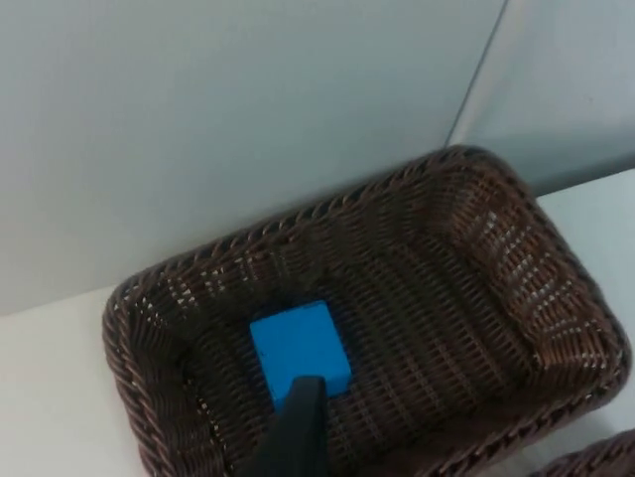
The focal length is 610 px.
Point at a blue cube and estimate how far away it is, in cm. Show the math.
Position in the image: (296, 342)
Opposite edges: (262, 368), (340, 343)
Size in the image = √((340 − 262)² + (368 − 343)²) = 82 px
Actual size ≈ 4.9 cm
Depth = focal length × actual size / size in the image = 610 × 4.9 / 82 = 36.5 cm
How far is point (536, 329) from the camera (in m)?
0.424
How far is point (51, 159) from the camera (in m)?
0.303
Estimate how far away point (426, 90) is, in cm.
36.1
